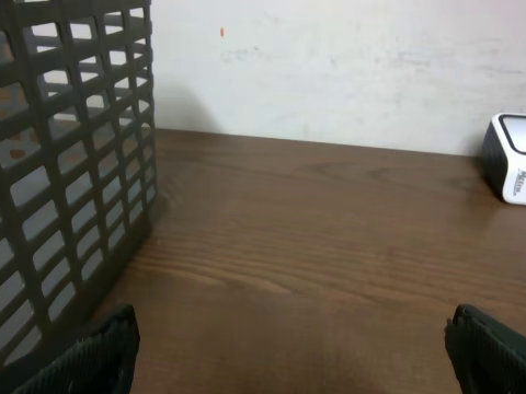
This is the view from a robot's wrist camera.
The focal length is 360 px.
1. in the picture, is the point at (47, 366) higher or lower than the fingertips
lower
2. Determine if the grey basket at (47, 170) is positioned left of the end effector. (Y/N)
Y
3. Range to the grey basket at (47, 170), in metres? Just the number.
0.198
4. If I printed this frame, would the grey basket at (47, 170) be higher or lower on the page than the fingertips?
higher
